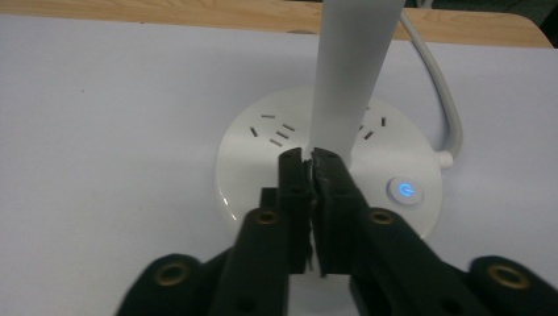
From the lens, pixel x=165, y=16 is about 12.4 inches away.
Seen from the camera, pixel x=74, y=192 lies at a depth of 6.7 inches.
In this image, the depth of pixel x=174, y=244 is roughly 6.0 inches.
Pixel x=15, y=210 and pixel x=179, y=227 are 3.8 inches apart.
